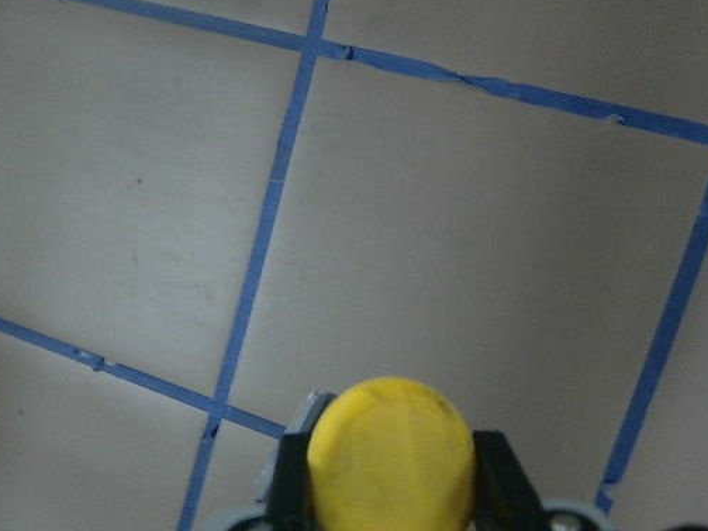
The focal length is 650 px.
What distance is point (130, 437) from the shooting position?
0.455 m

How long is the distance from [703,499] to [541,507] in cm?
30.1

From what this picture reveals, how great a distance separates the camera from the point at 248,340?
1.389ft

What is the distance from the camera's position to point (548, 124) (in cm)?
36.0

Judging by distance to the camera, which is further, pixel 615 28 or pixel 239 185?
pixel 239 185

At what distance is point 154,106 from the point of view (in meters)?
0.419

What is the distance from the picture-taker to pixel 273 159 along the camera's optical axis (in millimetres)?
403

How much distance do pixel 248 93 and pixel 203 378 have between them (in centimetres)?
18.8

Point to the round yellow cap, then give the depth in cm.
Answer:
[390, 471], 14.3 cm

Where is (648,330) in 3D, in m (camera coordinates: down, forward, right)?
(0.036, 0.362, 0.162)

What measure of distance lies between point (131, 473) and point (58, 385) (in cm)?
8.2

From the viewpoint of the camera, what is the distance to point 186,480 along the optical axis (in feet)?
1.471

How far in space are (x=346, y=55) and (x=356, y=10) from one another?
0.087 ft

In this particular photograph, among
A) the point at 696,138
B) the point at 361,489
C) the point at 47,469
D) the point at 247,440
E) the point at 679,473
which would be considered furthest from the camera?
the point at 47,469

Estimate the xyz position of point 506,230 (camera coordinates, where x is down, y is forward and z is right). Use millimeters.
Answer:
(-20, 374, 87)

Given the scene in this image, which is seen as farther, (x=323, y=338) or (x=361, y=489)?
(x=323, y=338)

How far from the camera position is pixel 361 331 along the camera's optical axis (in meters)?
0.404

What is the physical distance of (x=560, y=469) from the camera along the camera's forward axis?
0.384 m
